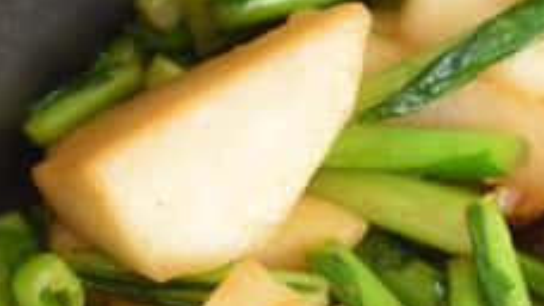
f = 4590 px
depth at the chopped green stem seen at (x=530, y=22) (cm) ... 60
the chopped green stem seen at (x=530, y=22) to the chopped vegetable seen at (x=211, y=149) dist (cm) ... 5
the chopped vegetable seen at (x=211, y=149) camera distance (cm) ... 57
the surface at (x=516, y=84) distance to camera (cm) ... 60
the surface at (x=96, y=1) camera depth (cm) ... 60
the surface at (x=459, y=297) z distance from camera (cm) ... 59
